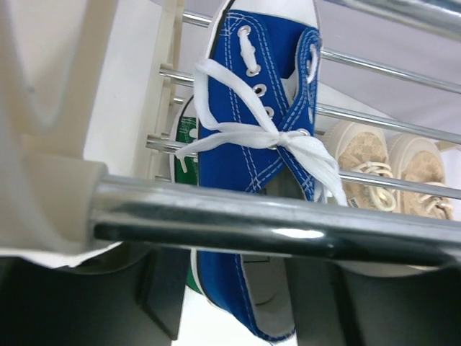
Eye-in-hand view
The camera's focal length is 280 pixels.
The beige shoe seen at column 415, row 158 stays where it is. Does the blue sneaker seen at column 252, row 151 need to be moved left or right to reach it?
right
Should the beige sneaker seen at column 356, row 144 go left or right if it is to be horizontally centred in this photo?
left
Is 90 millimeters of forward travel too little to carry the fingertips to the point where they line up with the beige sneaker seen at column 356, row 144? (yes/no)
yes
does moving the beige shoe seen at column 415, row 158 to the blue sneaker seen at column 252, row 151 mean bringing it closer to the camera or farther from the camera?
closer
